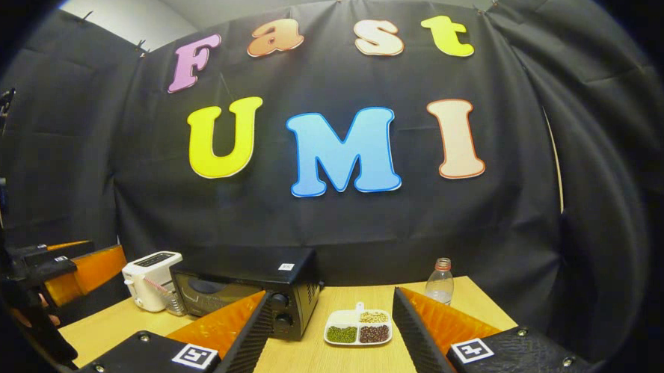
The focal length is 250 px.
the depth at the square markers at 472,350, in m? Number only.
Answer: 0.057
the depth at the point at 434,286, in m? Number only.
Answer: 0.391
the depth at the point at 290,157, in m? Number only.
Answer: 0.706
the depth at the small white sticker at 287,267, in m? Number only.
Answer: 0.500
the depth at the black electric oven at 300,299, in m? Number only.
Answer: 0.460
the depth at the point at 446,45, in m? Number only.
Answer: 0.673
Say the depth of the point at 466,184. Answer in m. Number only.
Answer: 0.641
